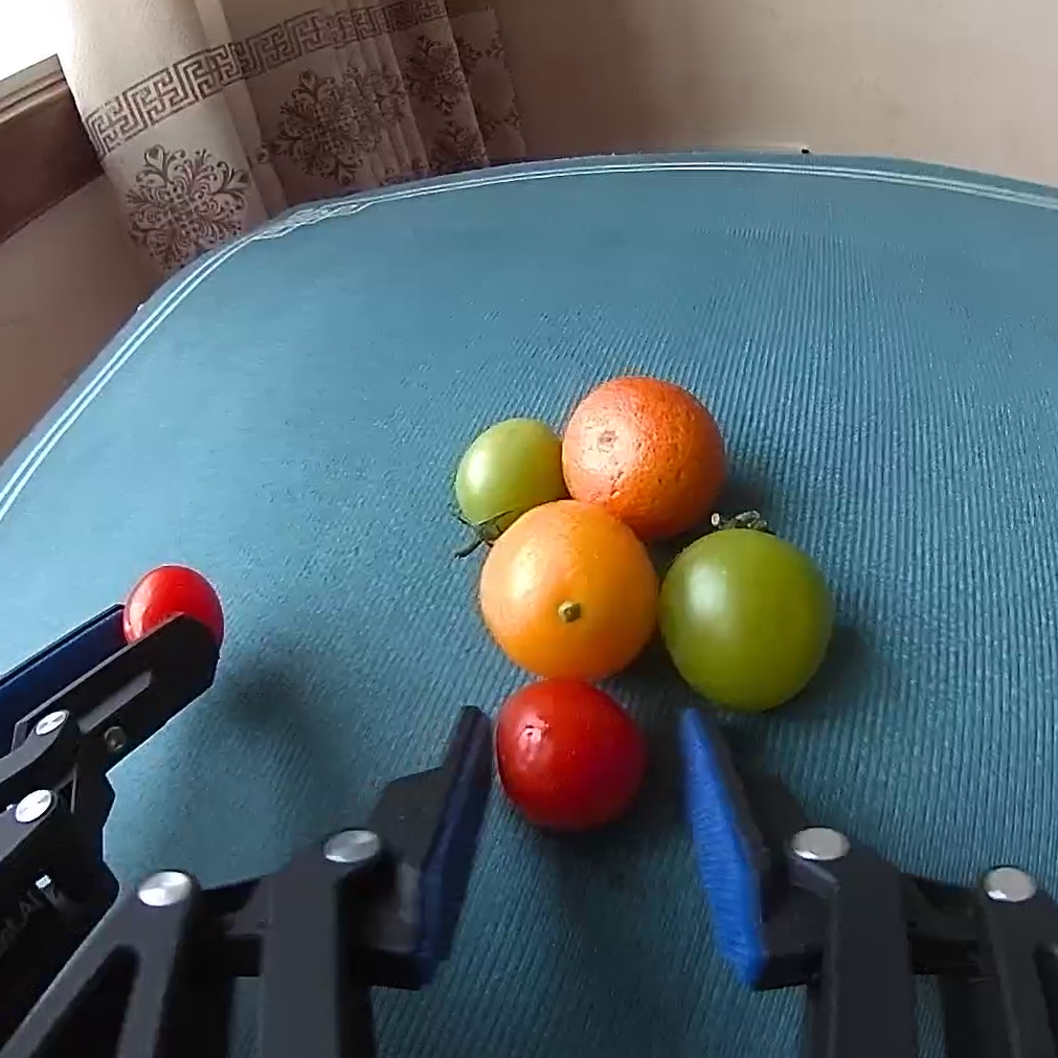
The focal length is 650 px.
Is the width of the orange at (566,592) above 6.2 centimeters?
No.
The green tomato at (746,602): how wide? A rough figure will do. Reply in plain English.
From the image, the width of the green tomato at (746,602) is estimated at 3 centimeters.
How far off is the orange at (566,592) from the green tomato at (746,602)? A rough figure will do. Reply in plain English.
A straight line from the green tomato at (746,602) to the orange at (566,592) would be 3 centimeters long.
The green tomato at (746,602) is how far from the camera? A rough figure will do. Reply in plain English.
The distance between the camera and the green tomato at (746,602) comes out to 11 centimeters.
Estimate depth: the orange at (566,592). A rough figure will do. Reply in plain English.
The z-distance from the camera to the orange at (566,592) is 11 centimeters.
